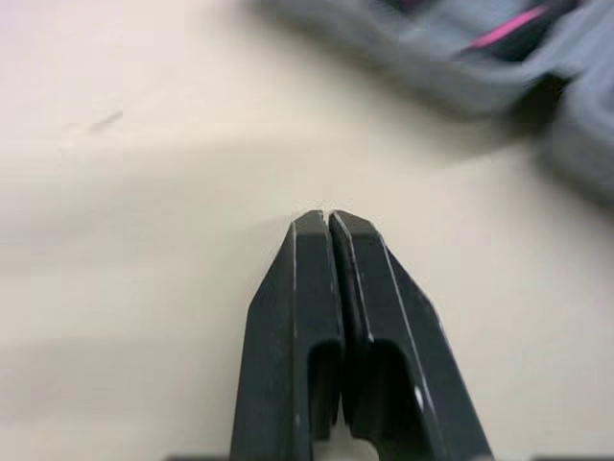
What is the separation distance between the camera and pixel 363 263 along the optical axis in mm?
67

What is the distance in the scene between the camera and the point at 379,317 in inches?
2.34

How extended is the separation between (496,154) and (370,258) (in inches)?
2.91

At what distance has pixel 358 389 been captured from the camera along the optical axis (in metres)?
0.061

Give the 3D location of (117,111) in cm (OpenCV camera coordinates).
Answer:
(-7.4, -4.6, 14.6)

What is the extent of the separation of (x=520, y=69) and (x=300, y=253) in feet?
0.297

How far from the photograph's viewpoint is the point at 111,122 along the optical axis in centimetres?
14.2

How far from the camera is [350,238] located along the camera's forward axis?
0.238 feet

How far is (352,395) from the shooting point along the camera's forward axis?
62 millimetres

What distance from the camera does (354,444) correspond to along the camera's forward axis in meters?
0.070

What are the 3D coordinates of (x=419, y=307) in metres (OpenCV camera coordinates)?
(0.019, 0.013, 0.062)

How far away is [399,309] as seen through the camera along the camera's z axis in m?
0.061

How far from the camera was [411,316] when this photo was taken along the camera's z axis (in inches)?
2.38

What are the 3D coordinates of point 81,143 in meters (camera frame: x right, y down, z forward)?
(-0.083, -0.032, 0.136)

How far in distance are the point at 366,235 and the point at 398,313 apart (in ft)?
0.059

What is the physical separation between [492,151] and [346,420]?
0.093 meters
